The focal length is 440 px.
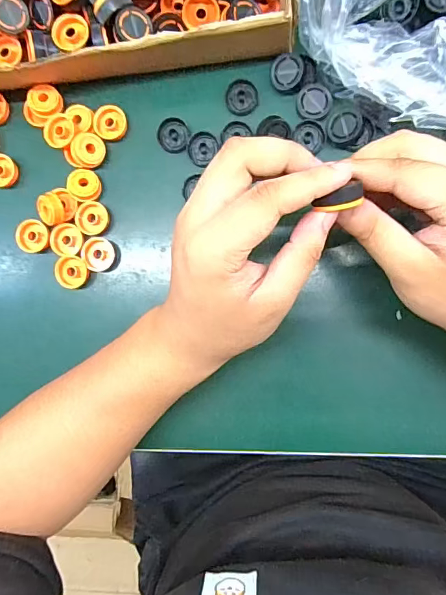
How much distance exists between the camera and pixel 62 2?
0.984 ft

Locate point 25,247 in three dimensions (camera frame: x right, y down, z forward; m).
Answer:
(-0.159, -0.040, 0.353)

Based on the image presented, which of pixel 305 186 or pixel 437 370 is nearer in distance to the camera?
pixel 305 186

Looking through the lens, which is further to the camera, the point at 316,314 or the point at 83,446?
the point at 316,314

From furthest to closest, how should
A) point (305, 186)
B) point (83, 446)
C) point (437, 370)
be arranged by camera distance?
point (437, 370) > point (83, 446) > point (305, 186)

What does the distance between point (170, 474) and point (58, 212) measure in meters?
0.304

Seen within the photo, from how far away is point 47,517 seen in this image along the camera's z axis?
11.78 inches

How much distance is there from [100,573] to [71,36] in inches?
52.49

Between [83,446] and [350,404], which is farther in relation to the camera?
[350,404]

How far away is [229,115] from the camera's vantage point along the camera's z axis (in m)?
0.335

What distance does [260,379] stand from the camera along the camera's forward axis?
33.6 cm

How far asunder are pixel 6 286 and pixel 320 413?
27.2 cm

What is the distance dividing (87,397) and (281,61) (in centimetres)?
27.3

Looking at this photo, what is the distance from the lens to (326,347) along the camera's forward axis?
33.6cm

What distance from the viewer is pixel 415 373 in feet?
1.069

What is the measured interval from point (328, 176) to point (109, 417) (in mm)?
192

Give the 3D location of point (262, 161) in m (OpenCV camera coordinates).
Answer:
(0.019, -0.066, 0.211)

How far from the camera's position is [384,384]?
33.1 centimetres

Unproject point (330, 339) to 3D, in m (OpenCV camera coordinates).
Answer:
(0.082, 0.032, 0.335)

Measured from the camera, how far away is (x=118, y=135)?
344 mm

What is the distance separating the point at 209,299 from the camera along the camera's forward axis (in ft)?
0.732

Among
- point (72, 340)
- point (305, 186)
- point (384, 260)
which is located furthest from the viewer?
point (72, 340)

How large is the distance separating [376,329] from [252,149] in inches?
7.23
